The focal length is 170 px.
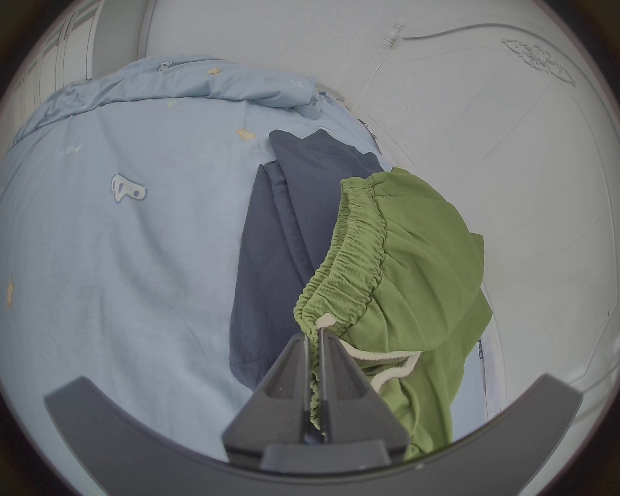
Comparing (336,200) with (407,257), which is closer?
(407,257)

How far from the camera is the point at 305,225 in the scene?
6.40 inches

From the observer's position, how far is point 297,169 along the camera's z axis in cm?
19.5

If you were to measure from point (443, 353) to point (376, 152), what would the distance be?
0.470 meters

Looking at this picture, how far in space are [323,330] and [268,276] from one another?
6.6 centimetres

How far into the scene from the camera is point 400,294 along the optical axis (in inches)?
3.85

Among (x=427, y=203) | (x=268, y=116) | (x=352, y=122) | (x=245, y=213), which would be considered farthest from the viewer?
(x=352, y=122)

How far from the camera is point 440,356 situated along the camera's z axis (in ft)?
0.321

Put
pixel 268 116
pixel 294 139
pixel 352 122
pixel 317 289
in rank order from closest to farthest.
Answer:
pixel 317 289, pixel 294 139, pixel 268 116, pixel 352 122

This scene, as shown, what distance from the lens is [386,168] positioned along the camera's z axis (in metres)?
0.364

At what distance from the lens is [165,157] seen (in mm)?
151

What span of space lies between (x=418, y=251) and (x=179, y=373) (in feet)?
0.607

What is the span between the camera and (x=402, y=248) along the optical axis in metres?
0.109

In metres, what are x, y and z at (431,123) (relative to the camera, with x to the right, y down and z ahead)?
(0.346, -0.351, 0.333)

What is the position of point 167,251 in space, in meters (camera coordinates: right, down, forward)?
(-0.115, 0.002, 0.111)

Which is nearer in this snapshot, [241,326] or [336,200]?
[241,326]

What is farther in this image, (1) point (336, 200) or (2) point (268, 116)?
(2) point (268, 116)

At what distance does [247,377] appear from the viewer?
3.47 inches

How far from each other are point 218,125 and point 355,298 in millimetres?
321

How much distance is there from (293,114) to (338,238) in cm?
40.5

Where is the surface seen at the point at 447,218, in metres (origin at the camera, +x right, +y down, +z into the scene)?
(0.126, -0.027, 0.124)

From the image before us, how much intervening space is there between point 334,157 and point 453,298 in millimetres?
257

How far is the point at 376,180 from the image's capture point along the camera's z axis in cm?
14.8
